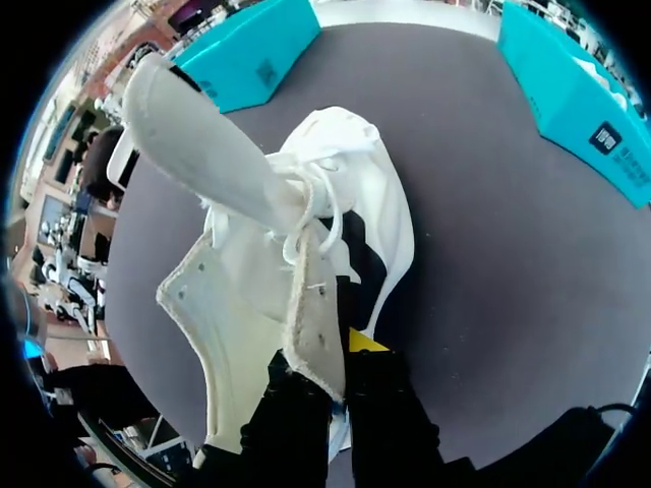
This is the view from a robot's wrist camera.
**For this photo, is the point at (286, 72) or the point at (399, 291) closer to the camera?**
Pretty sure it's the point at (399, 291).

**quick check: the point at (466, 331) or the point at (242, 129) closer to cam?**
The point at (466, 331), by the look of it.

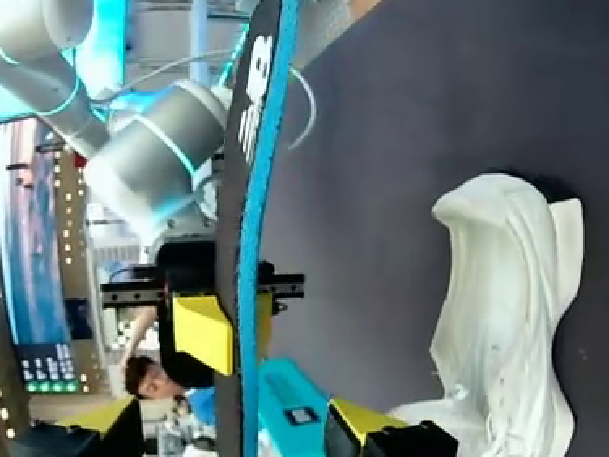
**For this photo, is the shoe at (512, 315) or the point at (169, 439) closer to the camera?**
Pretty sure it's the shoe at (512, 315).

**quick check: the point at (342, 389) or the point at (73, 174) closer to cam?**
The point at (342, 389), by the look of it.

